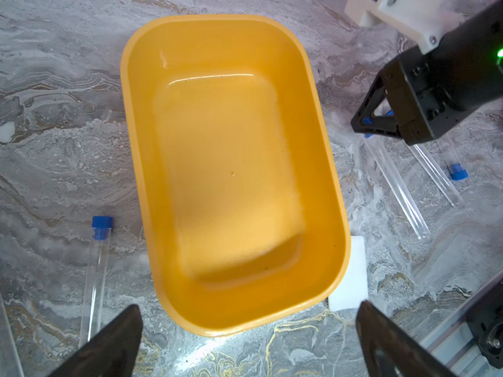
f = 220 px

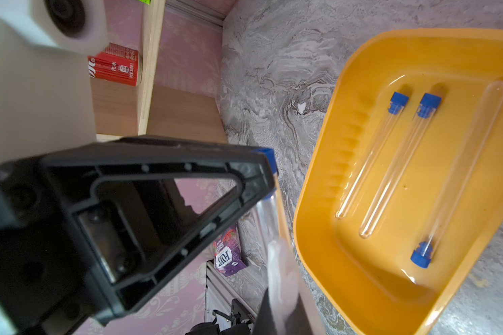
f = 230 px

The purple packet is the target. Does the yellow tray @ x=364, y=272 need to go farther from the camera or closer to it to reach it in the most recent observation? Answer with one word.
farther
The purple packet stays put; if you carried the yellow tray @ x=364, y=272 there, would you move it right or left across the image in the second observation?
left
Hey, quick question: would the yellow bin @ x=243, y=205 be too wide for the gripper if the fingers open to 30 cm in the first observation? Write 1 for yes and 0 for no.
0
